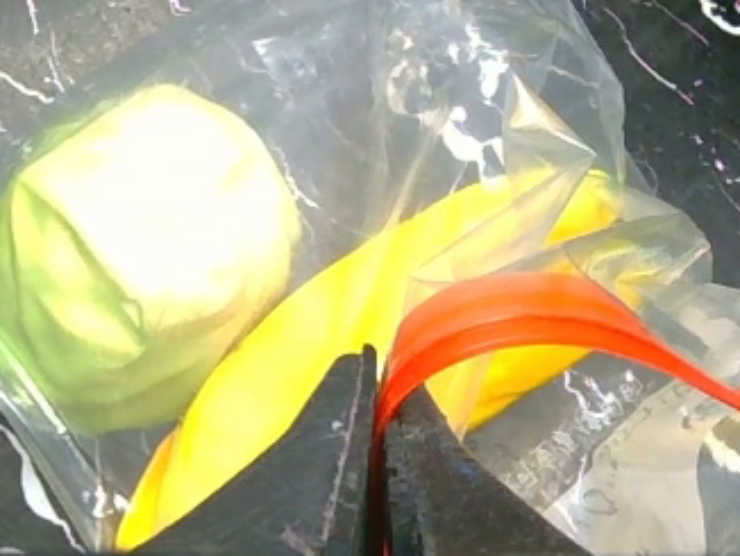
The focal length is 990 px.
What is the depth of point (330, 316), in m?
0.265
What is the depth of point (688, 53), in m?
0.409
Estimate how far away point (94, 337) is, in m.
0.245
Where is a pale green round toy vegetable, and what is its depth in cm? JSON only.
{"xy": [137, 237], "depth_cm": 24.2}
